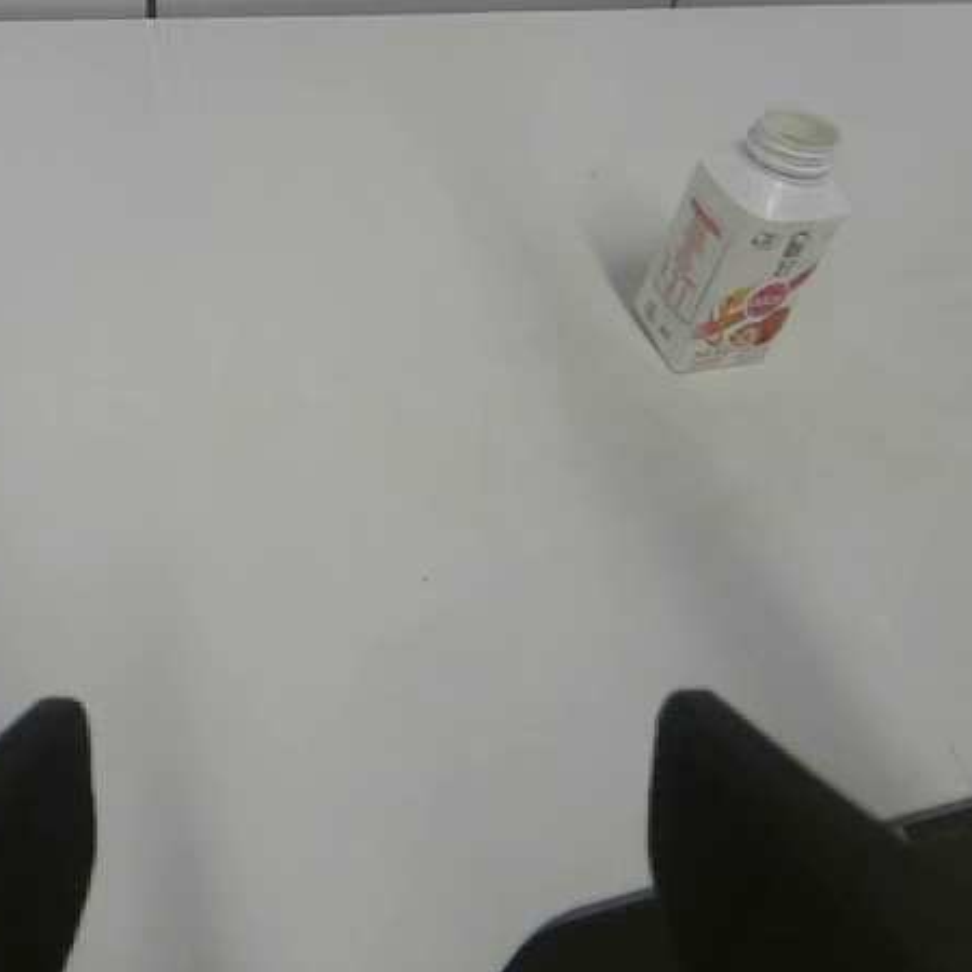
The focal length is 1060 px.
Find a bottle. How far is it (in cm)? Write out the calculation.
Position in the image: (765, 204)
Opposite edges: (672, 368), (813, 116)
Apparent size = sqrt((813 - 672)^2 + (368 - 116)^2) = 289 px
Real size ≈ 11.4 cm
Distance = focal length * real size / apparent size = 1060 * 11.4 / 289 = 41.8 cm
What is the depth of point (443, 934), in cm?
31.0
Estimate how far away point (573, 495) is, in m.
0.424
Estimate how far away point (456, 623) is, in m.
0.380
